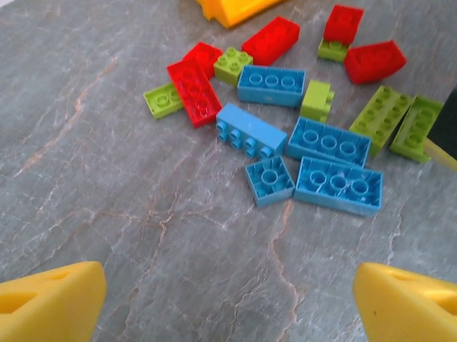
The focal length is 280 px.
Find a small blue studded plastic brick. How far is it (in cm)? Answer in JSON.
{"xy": [315, 139], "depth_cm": 24.8}
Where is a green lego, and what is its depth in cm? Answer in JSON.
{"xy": [376, 122], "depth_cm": 24.9}
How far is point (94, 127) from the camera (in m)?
0.300
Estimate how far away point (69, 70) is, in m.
0.347
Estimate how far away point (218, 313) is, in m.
0.207
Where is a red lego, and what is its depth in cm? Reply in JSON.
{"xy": [275, 39], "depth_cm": 30.8}
